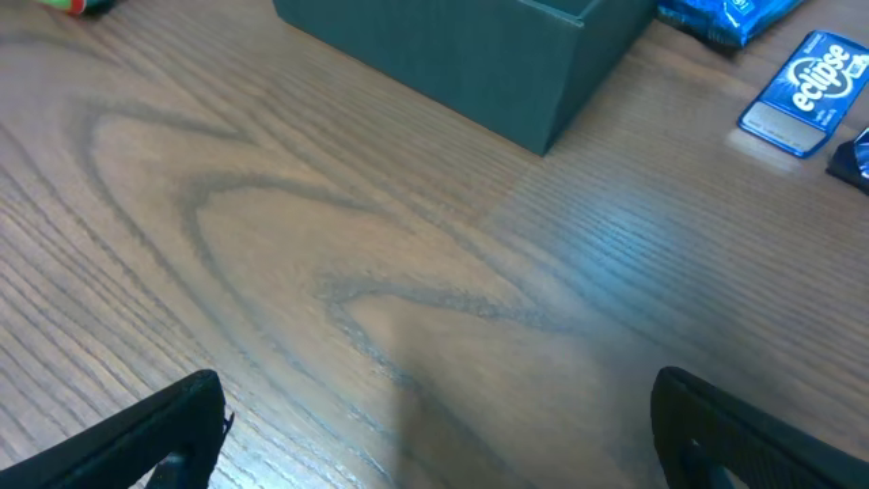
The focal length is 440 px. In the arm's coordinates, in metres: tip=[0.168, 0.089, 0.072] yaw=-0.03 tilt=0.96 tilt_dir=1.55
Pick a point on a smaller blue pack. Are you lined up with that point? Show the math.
Smaller blue pack: at (797, 110)
Where the gripper would land if lowered straight down: (432, 447)
Error right in the picture ~ 0.186 m
Error up in the picture ~ 0.155 m
Picture right, in the arm's axes = (cos(yaw), sin(yaw)) = (cos(-0.03), sin(-0.03)) = (1.000, -0.030)
Picture up, in the arm's axes = (-sin(yaw), cos(yaw)) = (0.030, 1.000)
Move = error right * picture right + error up * picture up = 0.186 * (1.000, -0.030) + 0.155 * (0.030, 1.000) = (0.191, 0.149) m
Target = tip + move = (0.168, 0.089) + (0.191, 0.149) = (0.359, 0.238) m
Distance to move = sqrt(0.191**2 + 0.149**2) = 0.242 m
Lined up (within 0.02 m)? 0.242 >= 0.02, so no
